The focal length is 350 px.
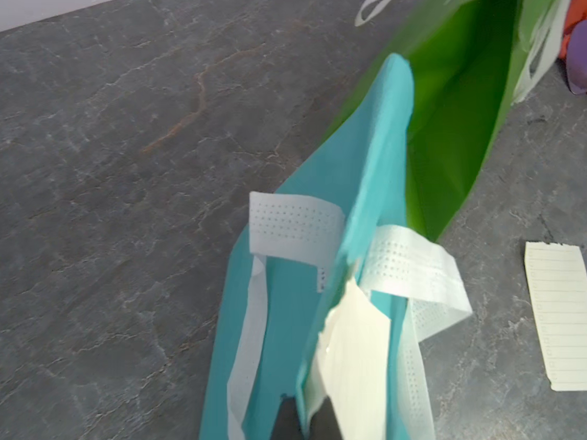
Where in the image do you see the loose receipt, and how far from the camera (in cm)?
(567, 314), 35.0 cm

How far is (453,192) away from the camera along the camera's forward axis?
0.921 feet

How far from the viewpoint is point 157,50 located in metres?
0.398

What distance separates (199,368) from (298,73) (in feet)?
1.018

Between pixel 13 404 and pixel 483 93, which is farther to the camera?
pixel 13 404

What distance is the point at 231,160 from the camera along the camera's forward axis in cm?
36.4

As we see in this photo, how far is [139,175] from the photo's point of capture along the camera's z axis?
0.348 meters

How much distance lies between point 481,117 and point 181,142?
0.899 ft

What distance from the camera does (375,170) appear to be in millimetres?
98

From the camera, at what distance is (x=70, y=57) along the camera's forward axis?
1.255 ft

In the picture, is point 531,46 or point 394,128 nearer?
point 394,128

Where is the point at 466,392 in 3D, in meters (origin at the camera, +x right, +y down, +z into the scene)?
(0.156, 0.145, 0.317)

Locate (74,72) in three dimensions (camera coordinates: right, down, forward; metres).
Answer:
(-0.233, -0.147, 0.376)

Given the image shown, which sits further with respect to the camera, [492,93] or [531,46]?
[492,93]

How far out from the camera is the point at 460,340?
1.086ft

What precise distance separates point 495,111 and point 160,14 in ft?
1.252

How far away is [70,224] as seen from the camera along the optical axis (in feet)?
1.068

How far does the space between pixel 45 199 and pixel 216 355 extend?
211 mm
